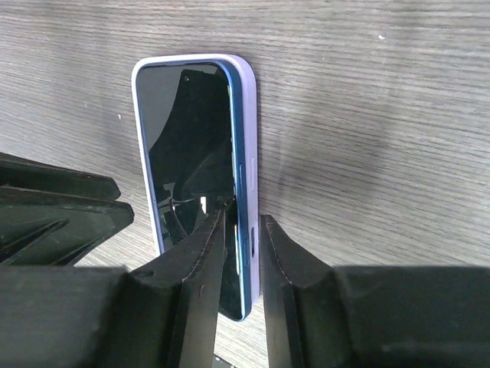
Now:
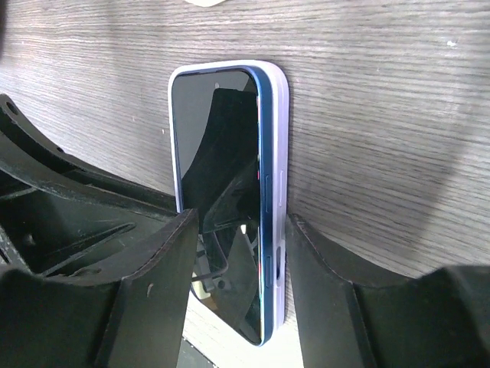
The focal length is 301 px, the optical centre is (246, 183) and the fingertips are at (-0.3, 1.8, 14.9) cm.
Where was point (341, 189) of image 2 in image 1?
[295, 165]
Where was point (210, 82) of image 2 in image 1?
[177, 70]
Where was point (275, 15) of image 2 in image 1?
[229, 4]
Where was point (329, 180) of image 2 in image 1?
[285, 157]
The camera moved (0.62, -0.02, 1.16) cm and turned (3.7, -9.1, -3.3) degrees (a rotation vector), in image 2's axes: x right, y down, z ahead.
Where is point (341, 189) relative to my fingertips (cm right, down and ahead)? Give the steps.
Match in image 1: (295, 165)
Lens distortion: small
With the camera's turn undone = (295, 165) rotated by (-3.7, 9.1, 3.3) degrees = (346, 189)
Shift in x = 346 − 341 = 5 px, too small to triangulate
Estimated depth ≈ 13.1 cm
Right of the camera = (x − centre x) × depth / focal length = (341 − 246) × 13.1 / 301 = 4.1 cm
Down from the camera = (y − centre y) × depth / focal length = (189 − 183) × 13.1 / 301 = 0.3 cm
Offset = (right, down, depth) − fingertips = (4.1, 0.3, 13.1) − (-0.3, 1.8, 14.9) = (4.4, -1.5, -1.8) cm
Between the fingers? no
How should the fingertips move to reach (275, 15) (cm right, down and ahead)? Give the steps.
Match in image 1: (229, 4)
Lens distortion: small
With the camera's turn undone = (229, 4) rotated by (-3.7, 9.1, 3.3) degrees = (286, 29)
Shift in y = 29 − 15 = 14 px
Pixels from centre = 29 − 183 = -154 px
Depth = (focal length × move down − pixels from centre × move ahead) / shift = (301 × (-0.02) − (-154) × 1.16) / 14 = (-6.02 − (-178.64)) / 14 = 172.62 / 14 = 12.3 cm
Right of the camera = (x − centre x) × depth / focal length = (275 − 246) × 12.3 / 301 = 1.2 cm
Down from the camera = (y − centre y) × depth / focal length = (15 − 183) × 12.3 / 301 = -6.9 cm
Offset = (right, down, depth) − fingertips = (1.2, -6.9, 12.3) − (-0.3, 1.8, 14.9) = (1.5, -8.7, -2.6) cm
Between the fingers? no
